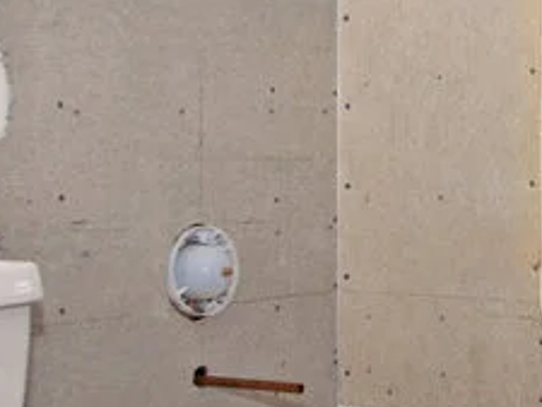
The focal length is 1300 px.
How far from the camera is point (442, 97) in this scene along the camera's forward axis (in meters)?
2.24

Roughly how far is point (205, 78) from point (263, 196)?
9.1 inches

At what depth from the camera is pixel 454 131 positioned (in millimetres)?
2228

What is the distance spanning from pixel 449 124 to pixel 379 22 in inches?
8.9

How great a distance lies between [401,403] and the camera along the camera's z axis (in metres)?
2.29

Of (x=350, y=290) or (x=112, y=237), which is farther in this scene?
(x=350, y=290)

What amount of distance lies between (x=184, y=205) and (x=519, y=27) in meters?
0.63

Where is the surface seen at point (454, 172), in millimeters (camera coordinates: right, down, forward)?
(313, -53, 2227)

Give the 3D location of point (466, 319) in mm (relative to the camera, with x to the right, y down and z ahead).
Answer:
(332, 199, 2221)

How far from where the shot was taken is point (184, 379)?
6.81ft

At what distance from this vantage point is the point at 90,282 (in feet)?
6.41

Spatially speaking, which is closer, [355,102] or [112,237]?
[112,237]

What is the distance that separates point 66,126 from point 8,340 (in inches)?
16.1

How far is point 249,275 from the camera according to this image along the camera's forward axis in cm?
218

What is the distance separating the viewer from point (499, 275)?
219 cm

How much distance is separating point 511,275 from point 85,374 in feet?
2.33

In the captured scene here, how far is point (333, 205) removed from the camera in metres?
2.34

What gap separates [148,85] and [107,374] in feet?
1.42

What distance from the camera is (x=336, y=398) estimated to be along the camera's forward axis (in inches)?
92.4

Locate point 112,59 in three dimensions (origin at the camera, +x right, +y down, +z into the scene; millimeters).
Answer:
(-229, -213, 1972)
